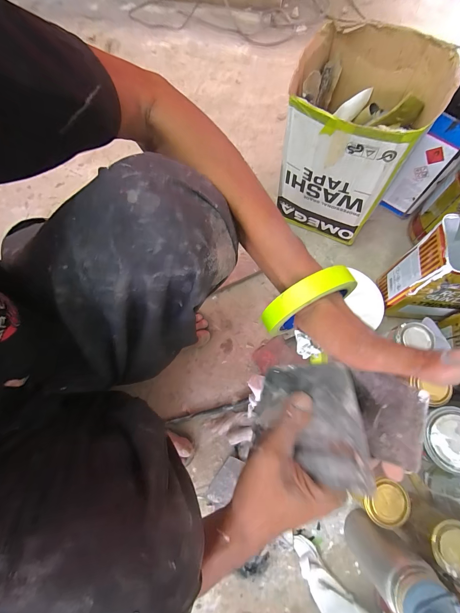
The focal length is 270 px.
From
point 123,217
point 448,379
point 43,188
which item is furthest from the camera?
point 43,188

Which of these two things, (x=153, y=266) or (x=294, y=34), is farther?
(x=294, y=34)

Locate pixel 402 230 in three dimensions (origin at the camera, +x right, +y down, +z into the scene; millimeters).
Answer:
(450, -193, 668)

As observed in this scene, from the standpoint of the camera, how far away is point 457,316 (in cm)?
49.2

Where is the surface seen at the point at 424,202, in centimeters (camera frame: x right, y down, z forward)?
(46.7, -24.6, 61.3)

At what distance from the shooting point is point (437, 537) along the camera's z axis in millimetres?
386

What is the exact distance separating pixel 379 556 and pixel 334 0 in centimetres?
157.5

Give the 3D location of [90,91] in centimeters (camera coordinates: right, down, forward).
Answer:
(-10.1, -15.8, 21.1)

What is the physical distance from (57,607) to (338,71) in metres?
0.796

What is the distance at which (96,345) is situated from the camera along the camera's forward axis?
282 mm

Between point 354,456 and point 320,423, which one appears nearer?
point 354,456

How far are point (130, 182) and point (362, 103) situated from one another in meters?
0.618

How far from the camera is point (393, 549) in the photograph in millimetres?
423

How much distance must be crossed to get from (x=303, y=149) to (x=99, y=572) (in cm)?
59.5

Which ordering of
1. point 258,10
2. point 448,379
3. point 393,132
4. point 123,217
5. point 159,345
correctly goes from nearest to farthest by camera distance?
point 448,379 < point 123,217 < point 159,345 < point 393,132 < point 258,10

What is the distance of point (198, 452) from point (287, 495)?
40.6 cm

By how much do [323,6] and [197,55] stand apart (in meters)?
0.442

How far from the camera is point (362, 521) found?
1.580 ft

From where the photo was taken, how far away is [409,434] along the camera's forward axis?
0.651 feet

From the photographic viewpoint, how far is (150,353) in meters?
0.298

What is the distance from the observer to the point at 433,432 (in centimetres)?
41.7

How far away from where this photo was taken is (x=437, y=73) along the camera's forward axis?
1.501 feet

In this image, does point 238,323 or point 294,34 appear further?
point 294,34
